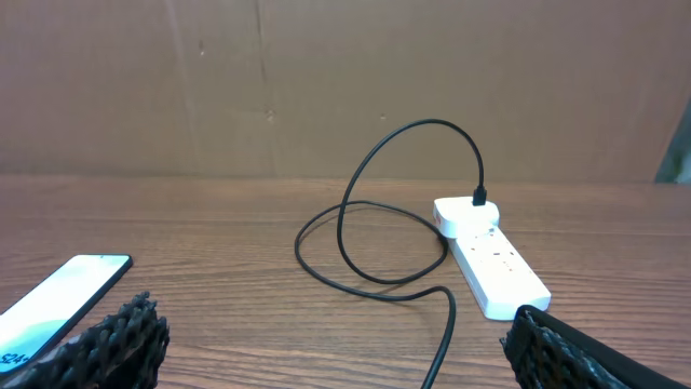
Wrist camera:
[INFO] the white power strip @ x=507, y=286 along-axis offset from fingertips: 20 cm
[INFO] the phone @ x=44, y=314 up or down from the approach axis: down
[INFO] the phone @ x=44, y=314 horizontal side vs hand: left
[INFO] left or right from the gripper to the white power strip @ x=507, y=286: right
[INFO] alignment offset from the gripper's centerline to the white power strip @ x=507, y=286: right by 16 cm, then down by 15 cm
